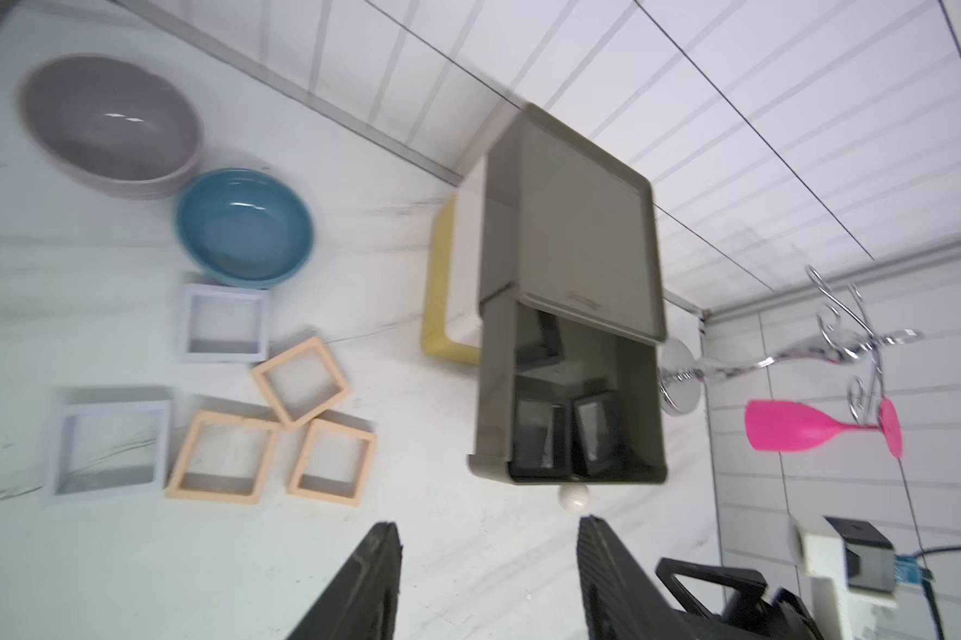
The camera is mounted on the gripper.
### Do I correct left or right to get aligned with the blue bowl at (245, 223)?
Left, that's it.

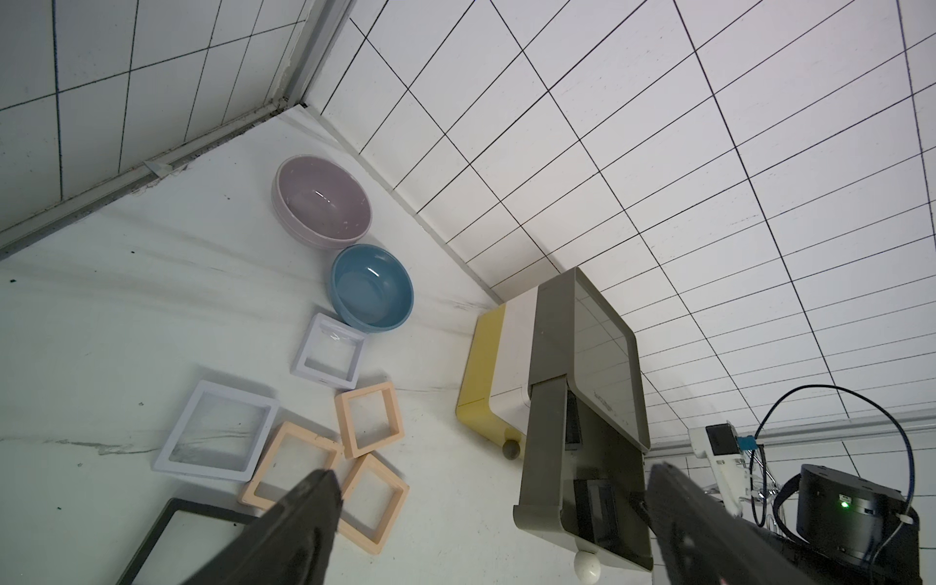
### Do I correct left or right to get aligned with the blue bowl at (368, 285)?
Left, that's it.

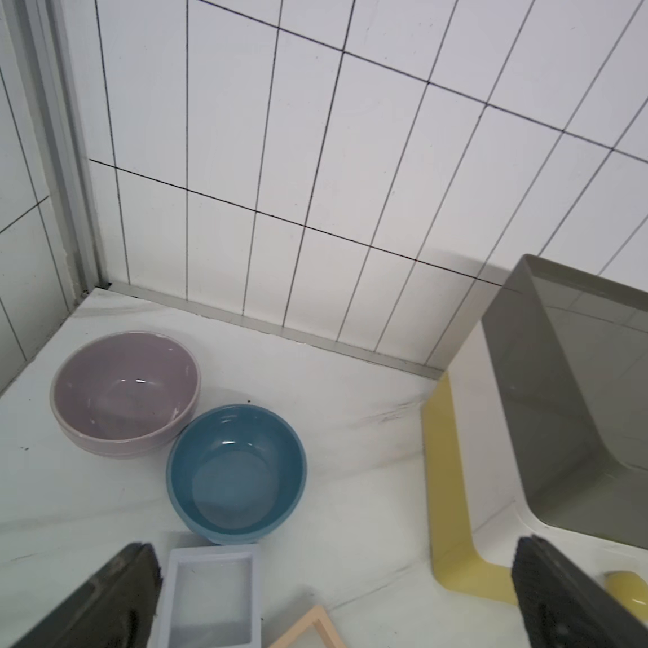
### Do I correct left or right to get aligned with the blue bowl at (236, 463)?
Left, that's it.

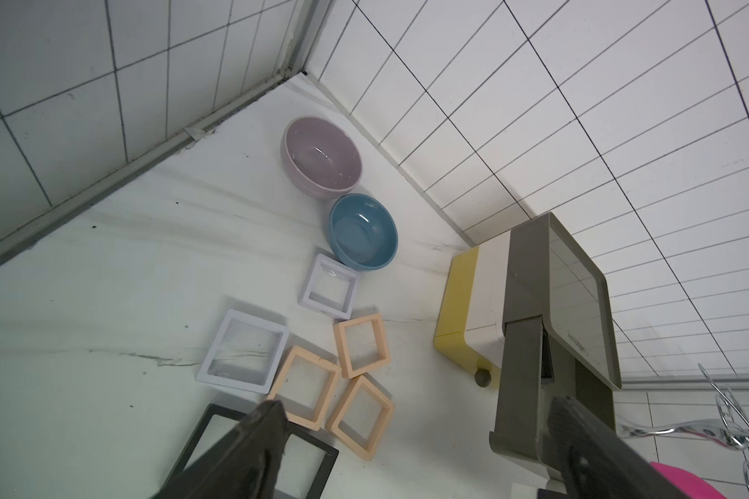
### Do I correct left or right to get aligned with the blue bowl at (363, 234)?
Left, that's it.

